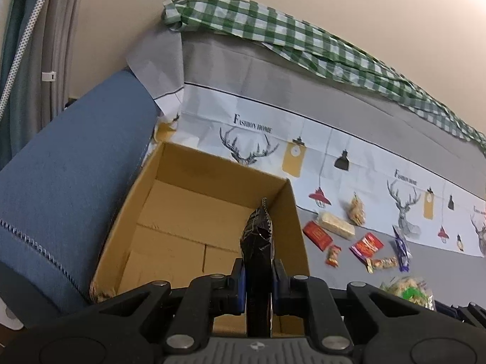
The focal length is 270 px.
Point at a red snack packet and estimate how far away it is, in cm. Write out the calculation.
Location: (313, 230)
Endpoints: (306, 224), (328, 245)
Apparent size = √((328 − 306)² + (245 − 224)²) = 30 px
True size ≈ 7.6 cm
Depth = focal length × true size ÷ apparent size = 270 × 7.6 ÷ 30 = 68.4 cm
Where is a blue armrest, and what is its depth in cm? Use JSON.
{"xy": [50, 208], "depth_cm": 24.0}
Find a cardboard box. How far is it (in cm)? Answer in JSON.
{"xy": [182, 217], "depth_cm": 48.6}
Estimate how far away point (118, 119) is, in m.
0.433
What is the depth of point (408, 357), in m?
0.048
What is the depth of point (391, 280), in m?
0.620
